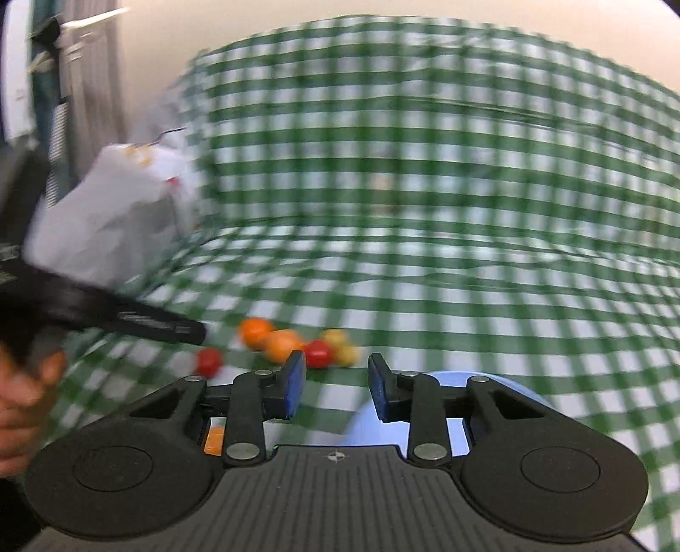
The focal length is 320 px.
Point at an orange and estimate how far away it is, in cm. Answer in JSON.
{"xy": [253, 330], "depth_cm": 33.6}
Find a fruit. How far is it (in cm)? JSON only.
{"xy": [319, 355], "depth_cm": 32.2}
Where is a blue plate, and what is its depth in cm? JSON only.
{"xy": [366, 430], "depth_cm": 23.9}
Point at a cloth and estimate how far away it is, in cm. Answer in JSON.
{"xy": [459, 194], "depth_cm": 53.5}
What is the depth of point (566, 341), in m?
0.32
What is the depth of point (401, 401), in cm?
9.2
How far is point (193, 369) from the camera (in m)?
0.32
